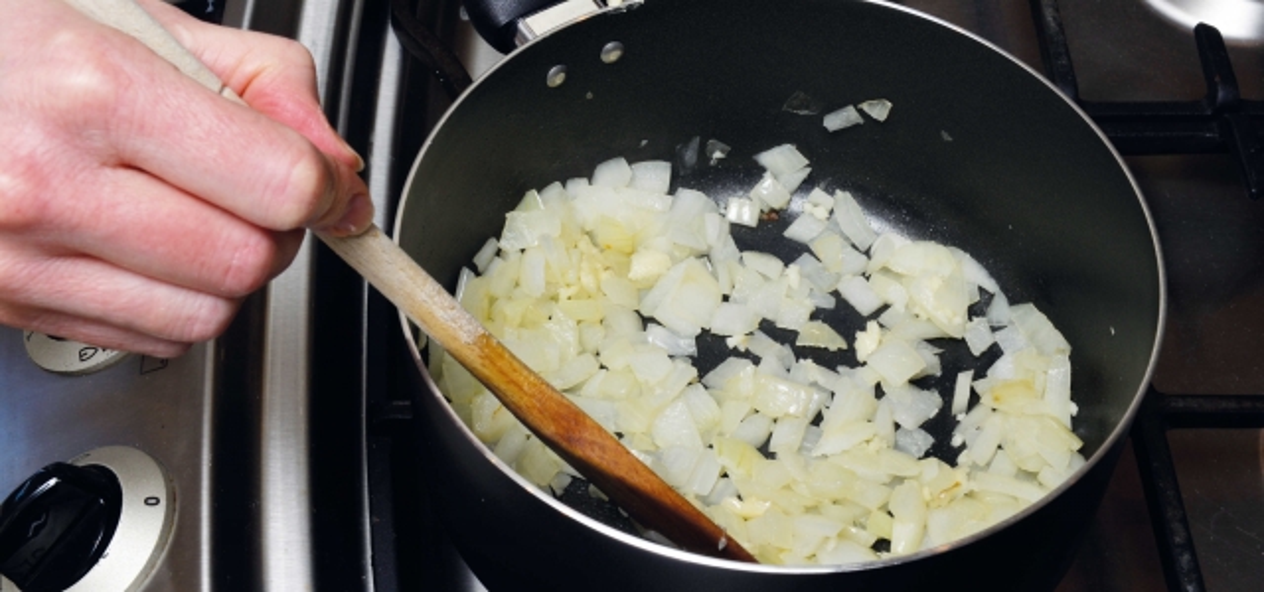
Find the depth of pixel (960, 192).
Answer:
The camera is separated from pixel (960, 192) by 572 mm.
Compute the depth of the wooden spoon handle @ (532, 397) in camera coordinates.
Answer:
The depth of the wooden spoon handle @ (532, 397) is 420 mm.
Range to the stove knob @ (68, 354)?
Answer:
From the lens, the stove knob @ (68, 354) is about 418 mm away.
Looking at this photo, what's the depth of pixel (1176, 125)?
Answer:
In this image, the depth of pixel (1176, 125) is roughly 524 mm.
